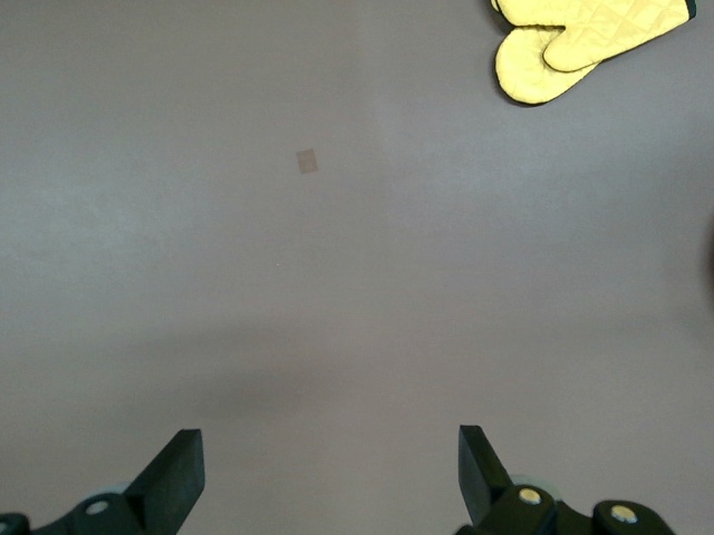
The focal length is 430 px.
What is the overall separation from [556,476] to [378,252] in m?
0.405

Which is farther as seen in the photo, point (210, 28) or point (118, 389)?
point (118, 389)

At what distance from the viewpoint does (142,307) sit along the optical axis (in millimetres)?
589

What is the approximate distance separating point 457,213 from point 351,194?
14.3 cm

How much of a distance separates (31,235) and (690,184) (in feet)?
2.911

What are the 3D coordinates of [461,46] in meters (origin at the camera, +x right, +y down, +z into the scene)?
(0.131, -0.294, 0.557)

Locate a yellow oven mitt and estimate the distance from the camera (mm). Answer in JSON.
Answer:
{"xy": [587, 39], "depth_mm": 529}

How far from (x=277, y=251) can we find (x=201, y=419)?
0.261 m

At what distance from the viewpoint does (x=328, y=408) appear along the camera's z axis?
1.967 feet

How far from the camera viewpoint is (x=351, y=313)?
0.587m

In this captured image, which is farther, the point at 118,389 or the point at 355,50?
the point at 118,389

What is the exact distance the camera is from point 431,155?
1.867 ft

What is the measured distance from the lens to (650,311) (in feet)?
1.920

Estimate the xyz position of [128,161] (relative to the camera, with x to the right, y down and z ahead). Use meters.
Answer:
(-0.309, -0.149, 0.572)

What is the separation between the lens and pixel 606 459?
60.4 cm

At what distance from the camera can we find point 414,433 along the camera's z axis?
60.2 centimetres

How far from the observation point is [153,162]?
572 mm
